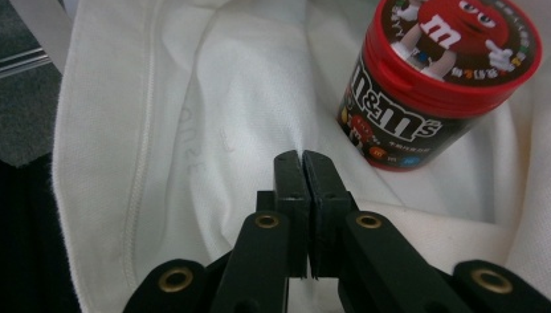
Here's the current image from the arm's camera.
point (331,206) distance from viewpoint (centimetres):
7.6
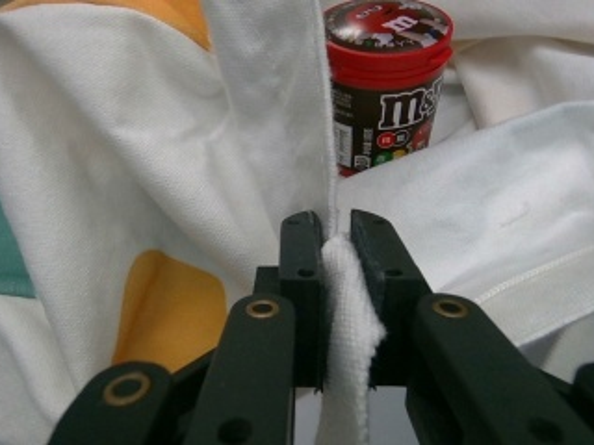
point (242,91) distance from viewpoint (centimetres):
12.7
